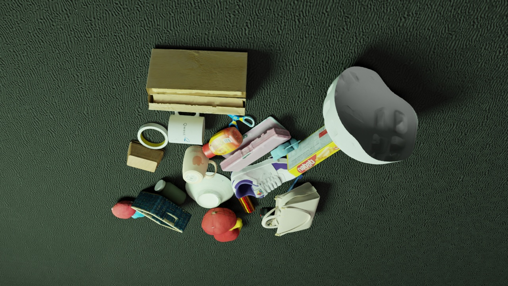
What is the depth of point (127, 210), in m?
1.335
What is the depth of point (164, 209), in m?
1.247
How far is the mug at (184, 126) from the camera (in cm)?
107.2
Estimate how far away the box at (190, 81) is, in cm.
95.2
